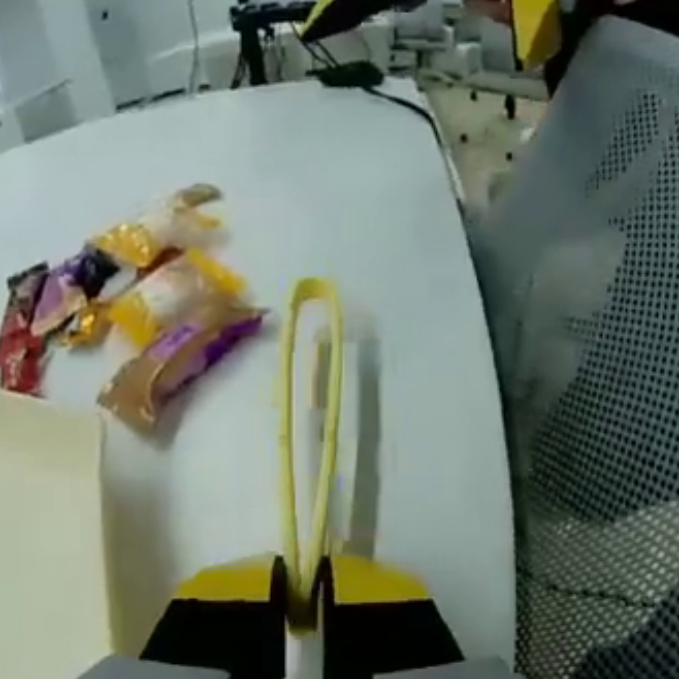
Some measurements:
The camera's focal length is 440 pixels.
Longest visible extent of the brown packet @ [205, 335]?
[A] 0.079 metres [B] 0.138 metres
[A]
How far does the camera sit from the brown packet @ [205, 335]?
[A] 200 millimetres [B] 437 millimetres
[A]
